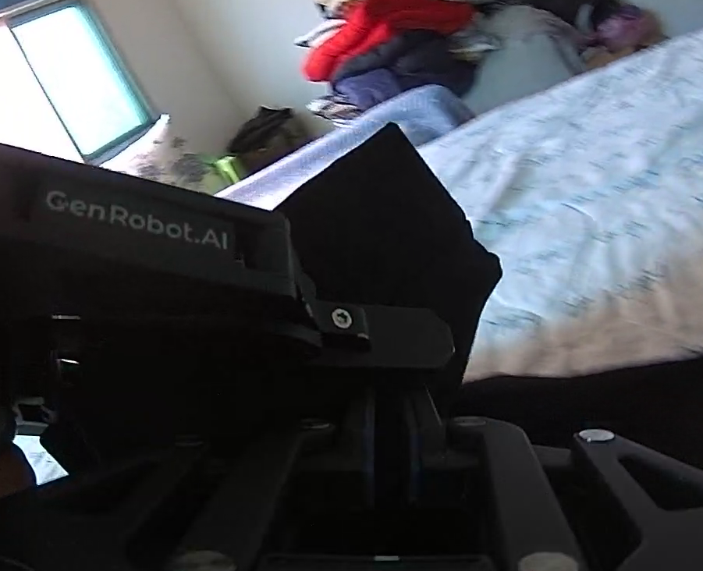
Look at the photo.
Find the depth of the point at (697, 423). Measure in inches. 7.0 in.
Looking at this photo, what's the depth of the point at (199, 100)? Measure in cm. 321.6 cm.
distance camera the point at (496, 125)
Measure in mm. 717 mm.
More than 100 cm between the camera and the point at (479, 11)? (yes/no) Yes.
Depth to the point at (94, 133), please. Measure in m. 2.710 m.
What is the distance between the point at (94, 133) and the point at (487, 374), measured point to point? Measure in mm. 2897 mm.
